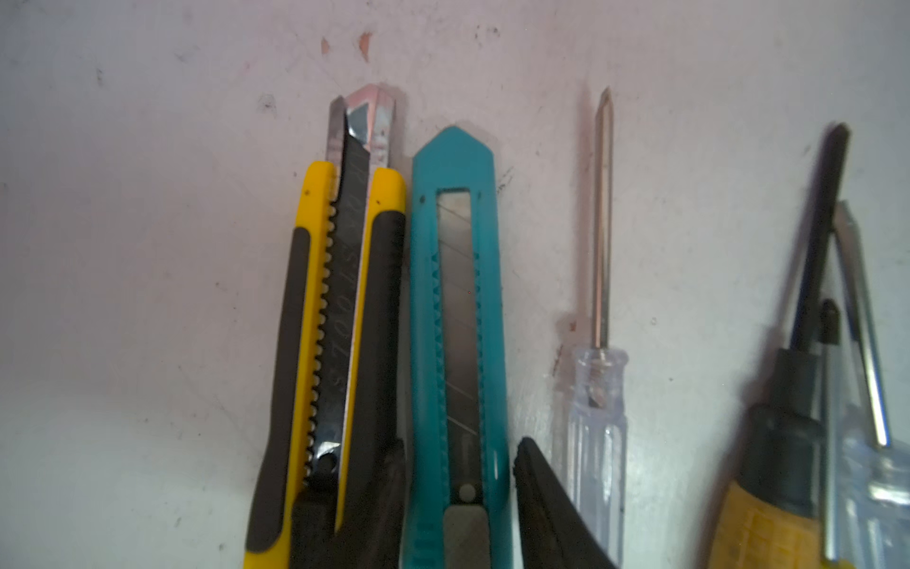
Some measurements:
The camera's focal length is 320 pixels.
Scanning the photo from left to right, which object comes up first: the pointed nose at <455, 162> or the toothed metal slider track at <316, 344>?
The toothed metal slider track.
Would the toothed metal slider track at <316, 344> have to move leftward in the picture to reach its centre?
No.
